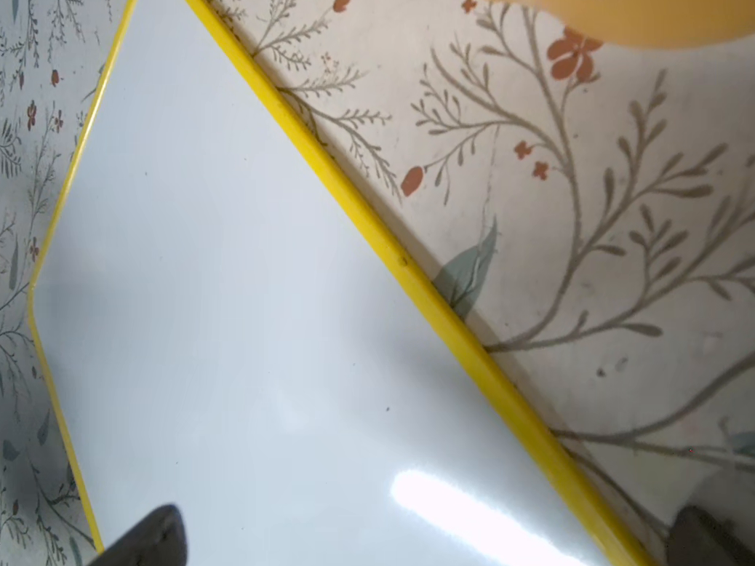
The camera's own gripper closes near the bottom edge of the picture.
the whiteboard located at <262, 391> horizontal side vs hand ... Left.
approach-axis distance from the fingertips to the whiteboard located at <262, 391> ... 6.9 cm.
